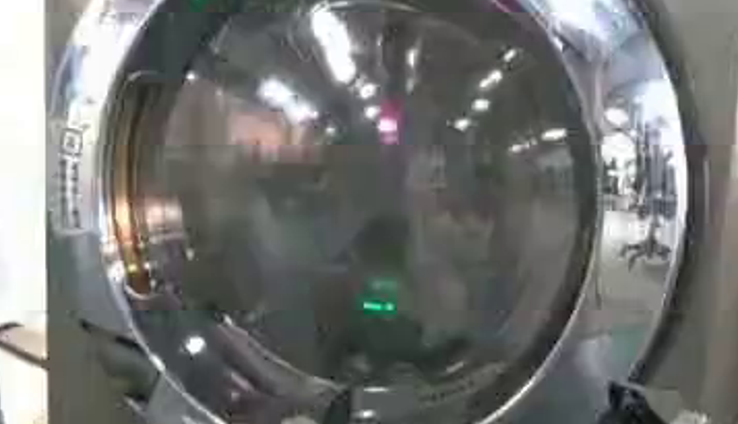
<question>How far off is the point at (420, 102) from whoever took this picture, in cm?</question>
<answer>That's 61.1cm.</answer>
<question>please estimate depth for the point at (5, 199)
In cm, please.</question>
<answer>171.8cm, roughly.</answer>
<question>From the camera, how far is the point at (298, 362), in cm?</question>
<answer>It's 68.0cm away.</answer>
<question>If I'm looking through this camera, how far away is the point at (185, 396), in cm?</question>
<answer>It's roughly 61.9cm from the lens.</answer>
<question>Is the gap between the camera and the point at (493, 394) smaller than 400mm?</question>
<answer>nope</answer>
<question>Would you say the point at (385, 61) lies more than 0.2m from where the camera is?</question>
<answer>yep</answer>
